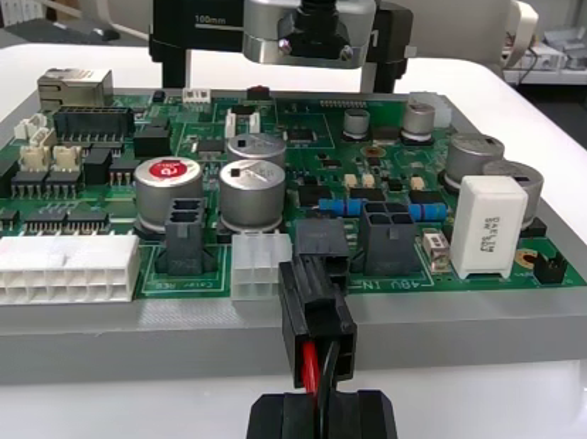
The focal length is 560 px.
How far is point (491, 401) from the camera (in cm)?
14.3
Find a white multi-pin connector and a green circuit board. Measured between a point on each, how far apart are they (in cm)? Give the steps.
White multi-pin connector: at (24, 268), depth ≈ 12.0 cm
Green circuit board: at (318, 146), depth ≈ 21.1 cm
Gap across the image ≈ 6.7 cm
Depth gap = 21.1 - 12.0 = 9.1 cm
Distance = √(gap across the image² + depth gap²) = √(6.7² + 9.1²) = 11.3 cm
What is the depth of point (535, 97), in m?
2.902
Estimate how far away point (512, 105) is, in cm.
73.4
